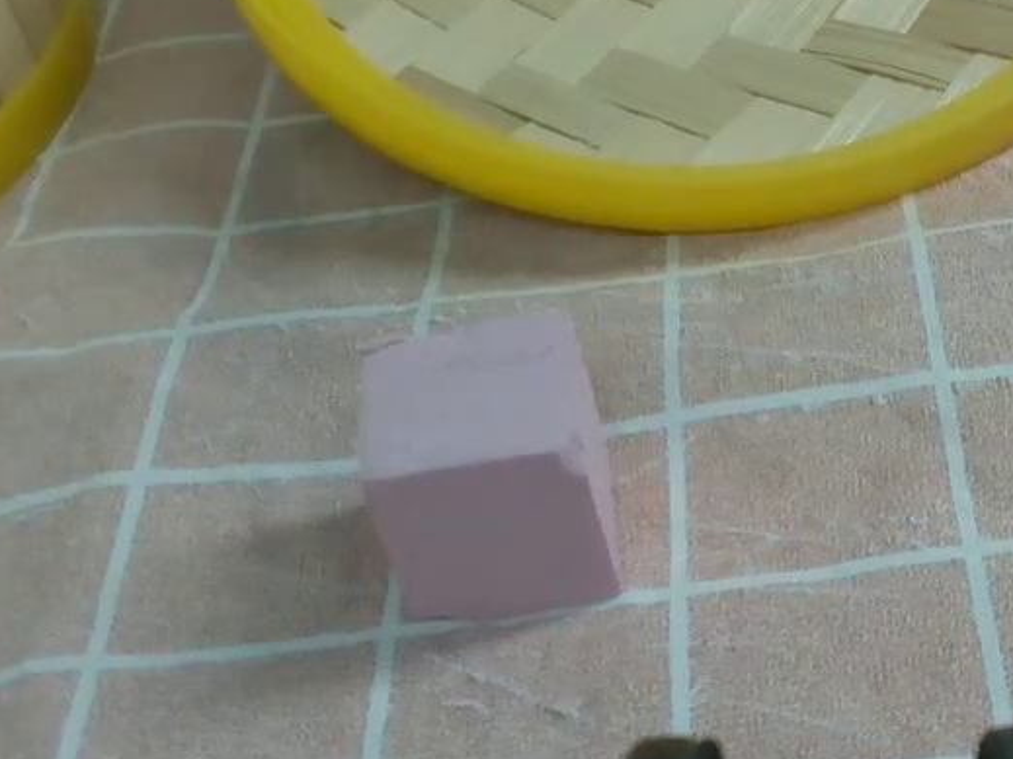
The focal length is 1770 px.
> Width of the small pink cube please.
about 36 millimeters
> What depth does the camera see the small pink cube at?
about 263 millimeters
